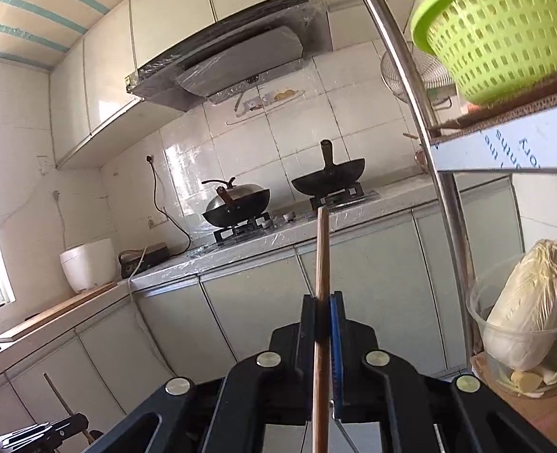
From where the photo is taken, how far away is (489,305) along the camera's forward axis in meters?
0.351

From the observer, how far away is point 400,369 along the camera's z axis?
2.80 inches

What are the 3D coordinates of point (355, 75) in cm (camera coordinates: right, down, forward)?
(36.9, -77.5, 132.4)

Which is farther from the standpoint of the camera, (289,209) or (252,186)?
(289,209)

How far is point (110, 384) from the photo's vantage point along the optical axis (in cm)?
85.9

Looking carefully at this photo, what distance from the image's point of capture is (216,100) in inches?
59.03

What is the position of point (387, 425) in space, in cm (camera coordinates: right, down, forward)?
(2.5, 5.0, 5.7)

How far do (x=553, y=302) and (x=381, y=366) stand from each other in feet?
1.242

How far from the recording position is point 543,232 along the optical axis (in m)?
0.614

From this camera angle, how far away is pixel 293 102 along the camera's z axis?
1.425 metres

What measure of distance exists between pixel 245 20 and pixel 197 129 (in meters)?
0.772

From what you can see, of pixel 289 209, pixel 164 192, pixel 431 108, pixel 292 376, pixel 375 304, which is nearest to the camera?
pixel 292 376

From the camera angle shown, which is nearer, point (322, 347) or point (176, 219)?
point (322, 347)

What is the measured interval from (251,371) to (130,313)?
1.264 m

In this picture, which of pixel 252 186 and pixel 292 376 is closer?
pixel 292 376

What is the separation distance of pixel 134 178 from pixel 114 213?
306 millimetres

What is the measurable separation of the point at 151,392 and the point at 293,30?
5.446 ft

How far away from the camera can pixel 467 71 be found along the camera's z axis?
0.164m

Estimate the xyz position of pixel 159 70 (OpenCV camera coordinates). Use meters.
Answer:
(-0.516, -0.634, 1.028)

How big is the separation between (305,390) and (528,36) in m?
0.219

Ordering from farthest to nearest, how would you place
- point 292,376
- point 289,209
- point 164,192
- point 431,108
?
point 164,192 > point 289,209 > point 431,108 > point 292,376

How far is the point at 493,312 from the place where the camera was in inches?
12.77

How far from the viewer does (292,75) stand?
1.399 metres
